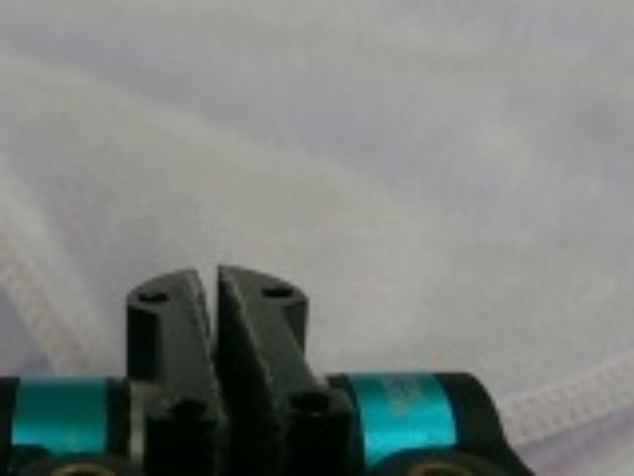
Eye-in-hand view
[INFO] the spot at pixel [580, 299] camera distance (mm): 172
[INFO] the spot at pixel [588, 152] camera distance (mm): 193
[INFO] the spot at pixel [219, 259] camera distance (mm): 166
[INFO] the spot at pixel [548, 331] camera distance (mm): 167
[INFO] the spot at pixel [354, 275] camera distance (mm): 168
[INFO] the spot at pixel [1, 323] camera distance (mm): 151
